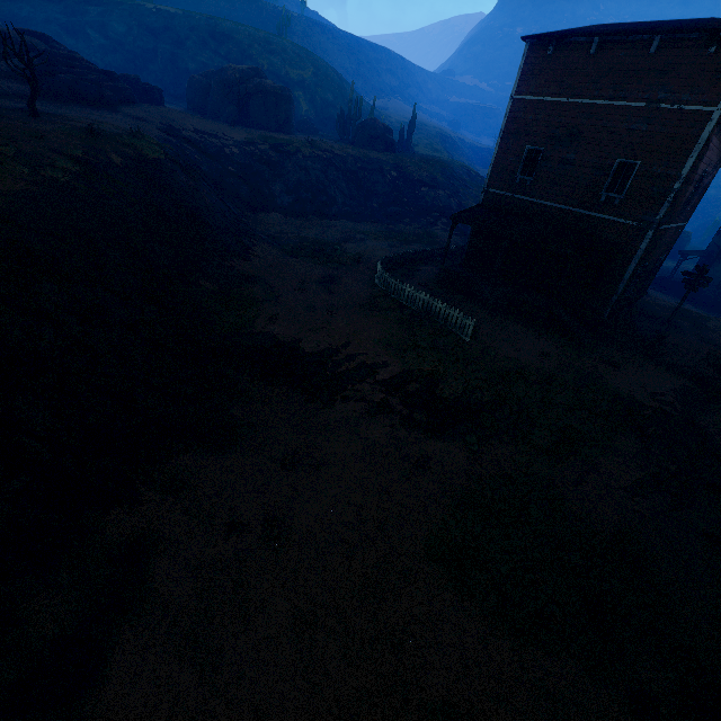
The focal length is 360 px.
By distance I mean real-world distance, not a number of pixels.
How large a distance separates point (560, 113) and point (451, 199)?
68.9 feet

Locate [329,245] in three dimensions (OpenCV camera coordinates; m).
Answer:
(-2.14, -7.97, 24.89)

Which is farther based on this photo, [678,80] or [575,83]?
[575,83]

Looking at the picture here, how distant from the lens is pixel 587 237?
15914mm

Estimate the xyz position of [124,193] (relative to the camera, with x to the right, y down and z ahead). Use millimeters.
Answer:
(-9421, -6678, 14391)

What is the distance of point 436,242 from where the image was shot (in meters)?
30.8

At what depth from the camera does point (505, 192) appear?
727 inches

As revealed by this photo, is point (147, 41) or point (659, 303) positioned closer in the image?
point (659, 303)

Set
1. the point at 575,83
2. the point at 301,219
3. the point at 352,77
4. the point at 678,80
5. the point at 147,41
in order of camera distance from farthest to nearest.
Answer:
1. the point at 352,77
2. the point at 147,41
3. the point at 301,219
4. the point at 575,83
5. the point at 678,80

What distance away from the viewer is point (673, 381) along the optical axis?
14.5m

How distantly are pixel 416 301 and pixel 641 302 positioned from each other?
16625mm

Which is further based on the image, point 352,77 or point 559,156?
point 352,77

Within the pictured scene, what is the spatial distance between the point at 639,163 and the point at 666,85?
2.57m

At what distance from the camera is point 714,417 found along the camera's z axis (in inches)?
551

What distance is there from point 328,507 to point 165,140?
27.2 meters

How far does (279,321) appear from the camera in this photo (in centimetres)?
1518

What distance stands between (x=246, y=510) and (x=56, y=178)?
13153 millimetres

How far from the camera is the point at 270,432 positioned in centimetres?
1206

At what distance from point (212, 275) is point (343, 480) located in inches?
422

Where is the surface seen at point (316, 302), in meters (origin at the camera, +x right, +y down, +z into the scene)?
(-2.05, -2.68, 16.62)

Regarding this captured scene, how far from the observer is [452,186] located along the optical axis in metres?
38.7

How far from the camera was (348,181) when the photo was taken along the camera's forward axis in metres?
33.5

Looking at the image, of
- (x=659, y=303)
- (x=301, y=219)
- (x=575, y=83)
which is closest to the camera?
(x=575, y=83)
